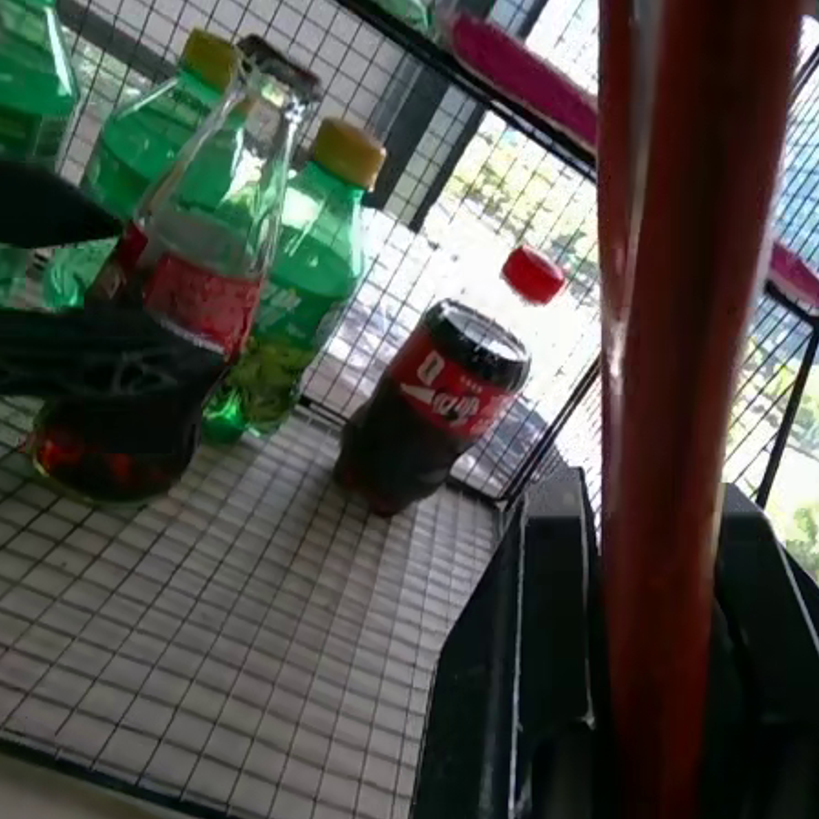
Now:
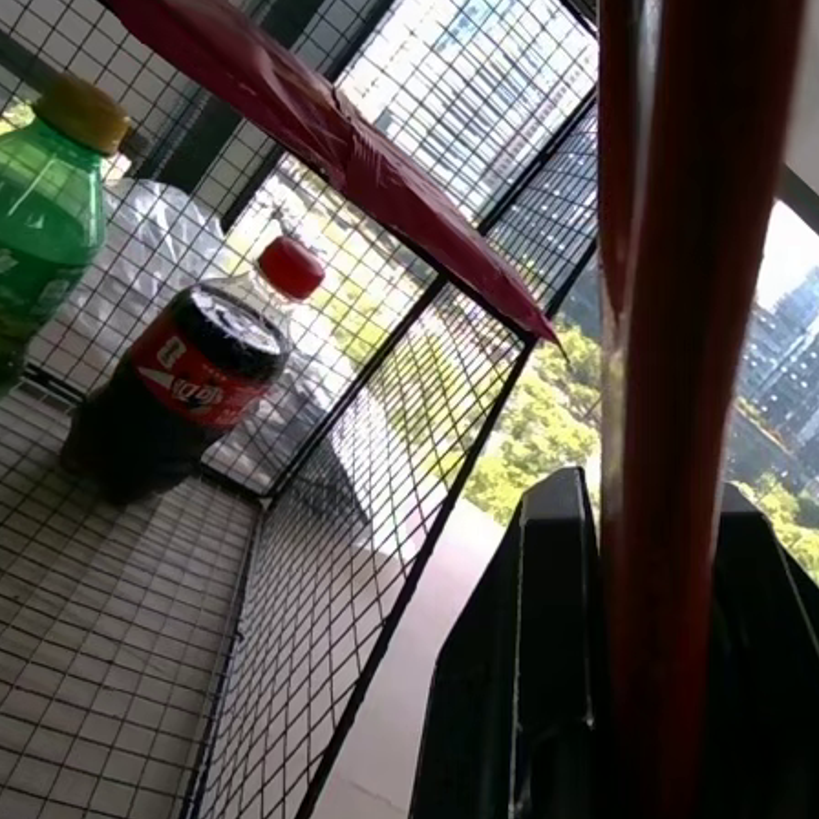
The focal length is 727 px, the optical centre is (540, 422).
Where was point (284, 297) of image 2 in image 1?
[528, 304]
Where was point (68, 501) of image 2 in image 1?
[346, 515]
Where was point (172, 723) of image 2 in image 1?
hidden
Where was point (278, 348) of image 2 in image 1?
[524, 355]
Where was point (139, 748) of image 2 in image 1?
hidden
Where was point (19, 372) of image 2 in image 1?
[295, 399]
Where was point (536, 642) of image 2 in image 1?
on the gripper
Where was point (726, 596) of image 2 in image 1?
on the gripper
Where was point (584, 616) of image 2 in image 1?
on the gripper
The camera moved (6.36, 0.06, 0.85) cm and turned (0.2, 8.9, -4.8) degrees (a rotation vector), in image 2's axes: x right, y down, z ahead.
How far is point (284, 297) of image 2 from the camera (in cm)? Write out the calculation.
In image 1: (528, 304)
Lens distortion: small
With the camera's turn undone = (528, 304) rotated by (-0.2, -8.9, 4.8) degrees = (424, 300)
Disparity in x = 424 - 284 = 140 px
Pixels from centre = 424 - 540 = -116 px
Depth = (focal length * move right - pixels from centre * move ahead) / disparity = (727 * 6.36 - (-116) * 0.85) / 140 = (4623.72 - (-98.6)) / 140 = 4722.32 / 140 = 33.7 cm
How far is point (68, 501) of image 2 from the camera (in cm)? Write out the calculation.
In image 1: (346, 515)
Lens distortion: small
With the camera's turn undone = (346, 515) rotated by (-0.2, -8.9, 4.8) degrees = (211, 501)
Disparity in x = 211 - 68 = 143 px
Pixels from centre = 211 - 540 = -329 px
Depth = (focal length * move right - pixels from centre * move ahead) / disparity = (727 * 6.36 - (-329) * 0.85) / 143 = (4623.72 - (-279.65)) / 143 = 4903.37 / 143 = 34.3 cm
